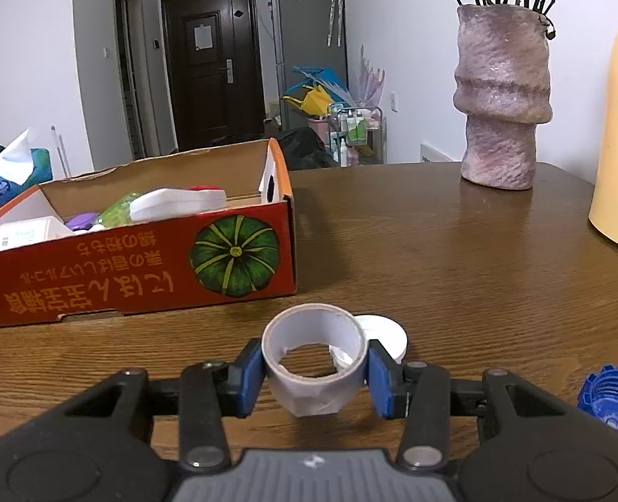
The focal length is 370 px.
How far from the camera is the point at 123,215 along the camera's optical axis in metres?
0.375

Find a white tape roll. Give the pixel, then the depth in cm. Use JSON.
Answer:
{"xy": [312, 359], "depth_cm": 20.1}

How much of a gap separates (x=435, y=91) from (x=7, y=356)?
1.392m

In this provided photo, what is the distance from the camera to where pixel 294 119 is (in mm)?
2841

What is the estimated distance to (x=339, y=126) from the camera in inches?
74.48

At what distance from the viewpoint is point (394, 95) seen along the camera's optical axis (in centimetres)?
168.6

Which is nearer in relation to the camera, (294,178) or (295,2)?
(294,178)

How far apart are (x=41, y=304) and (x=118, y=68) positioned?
3443mm

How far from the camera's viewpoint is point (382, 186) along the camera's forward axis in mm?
461

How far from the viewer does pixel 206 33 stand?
3.886m

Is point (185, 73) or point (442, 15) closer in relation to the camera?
point (442, 15)

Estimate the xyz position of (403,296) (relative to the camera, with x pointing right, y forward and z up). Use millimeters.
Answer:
(65, 250, -32)

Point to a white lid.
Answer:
(387, 334)

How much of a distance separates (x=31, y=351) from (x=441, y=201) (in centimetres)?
42.7

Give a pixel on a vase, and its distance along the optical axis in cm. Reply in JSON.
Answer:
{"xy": [502, 100], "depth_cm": 37.5}

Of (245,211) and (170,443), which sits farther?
(245,211)

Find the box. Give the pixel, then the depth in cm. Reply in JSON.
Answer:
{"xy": [115, 279], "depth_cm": 23.1}

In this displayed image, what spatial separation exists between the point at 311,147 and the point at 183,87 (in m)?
3.517

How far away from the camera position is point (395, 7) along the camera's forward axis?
4.672 feet

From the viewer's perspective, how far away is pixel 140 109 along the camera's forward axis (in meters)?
3.475

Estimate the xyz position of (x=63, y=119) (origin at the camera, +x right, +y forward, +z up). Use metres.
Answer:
(-1.806, 2.173, 0.973)
